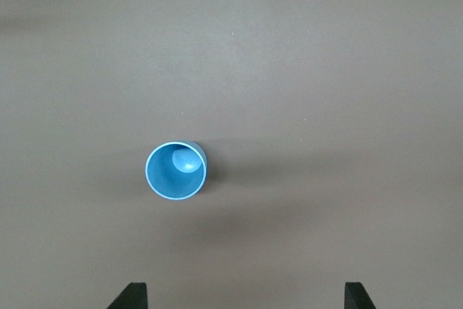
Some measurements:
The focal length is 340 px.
Question: How far is the blue cup from the end of the gripper fingers in centimeters?
Answer: ~39.3 centimeters

